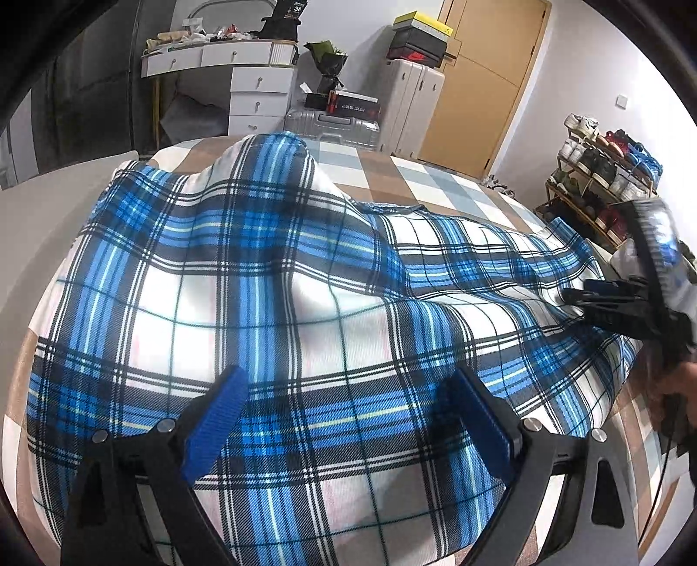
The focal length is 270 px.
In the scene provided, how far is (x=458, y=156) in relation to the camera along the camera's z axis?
6.334 feet

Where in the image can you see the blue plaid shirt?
(270,278)

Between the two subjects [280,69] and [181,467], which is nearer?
[181,467]

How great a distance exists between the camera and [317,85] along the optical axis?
4.386 ft

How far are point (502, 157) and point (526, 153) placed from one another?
302mm

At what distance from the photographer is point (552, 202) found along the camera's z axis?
1244mm

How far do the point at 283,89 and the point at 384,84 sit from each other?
23.72 inches

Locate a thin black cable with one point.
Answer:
(660,485)

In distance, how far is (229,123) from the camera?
1.23 meters

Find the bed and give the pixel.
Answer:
(435, 178)

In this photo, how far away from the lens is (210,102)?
1188mm

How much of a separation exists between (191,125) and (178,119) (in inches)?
4.41

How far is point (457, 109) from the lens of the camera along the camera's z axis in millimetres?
1607

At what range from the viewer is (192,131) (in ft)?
4.12

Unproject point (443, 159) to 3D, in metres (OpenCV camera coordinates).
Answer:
(0.797, -1.147, 1.960)

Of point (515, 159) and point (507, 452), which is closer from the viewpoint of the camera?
point (507, 452)

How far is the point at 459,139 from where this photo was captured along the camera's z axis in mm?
1809

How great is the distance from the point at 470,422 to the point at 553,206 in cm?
177.5

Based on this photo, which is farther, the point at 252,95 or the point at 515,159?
the point at 515,159

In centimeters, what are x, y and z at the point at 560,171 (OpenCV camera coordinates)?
(127.6, -74.6, 111.1)
